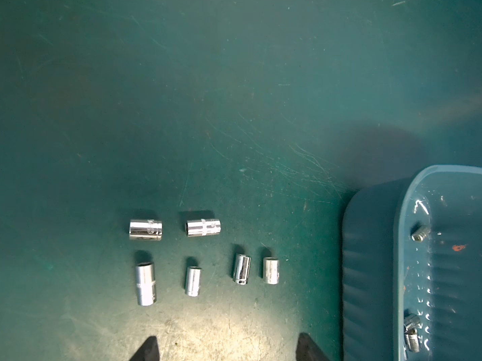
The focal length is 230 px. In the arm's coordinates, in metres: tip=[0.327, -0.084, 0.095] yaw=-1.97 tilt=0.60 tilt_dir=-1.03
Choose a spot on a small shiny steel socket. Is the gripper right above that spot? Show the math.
Small shiny steel socket: at (145, 273)
Spot straight below the gripper: (191, 275)
Gap right in the picture ≈ -0.032 m
Gap up in the picture ≈ 0.006 m
Picture right, in the arm's axes = (cos(yaw), sin(yaw)) = (cos(-1.97), sin(-1.97)) = (-0.389, -0.921)
Picture up, in the arm's axes = (-sin(yaw), cos(yaw)) = (0.921, -0.389)
Move = gap right × picture right + gap up × picture up = -0.032 × (-0.389, -0.921) + 0.006 × (0.921, -0.389) = (0.018, 0.027) m
New position = tip + move = (0.327, -0.084) + (0.018, 0.027) = (0.345, -0.057) m
Length of the move = √(0.018² + 0.027²) = 0.032 m
Lined up (within 0.02 m)? 0.032 ≥ 0.02, so no
